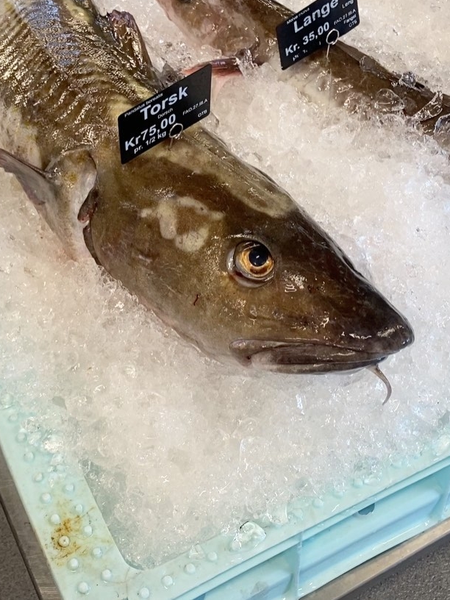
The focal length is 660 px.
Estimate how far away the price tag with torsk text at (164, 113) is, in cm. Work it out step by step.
Endpoints: (209, 64), (122, 163)
Real size ≈ 10.0 cm
Apparent size = √((209 - 122)² + (163 - 64)²) = 132 px
Depth = focal length · real size / apparent size = 660 · 10.0 / 132 = 50.0 cm
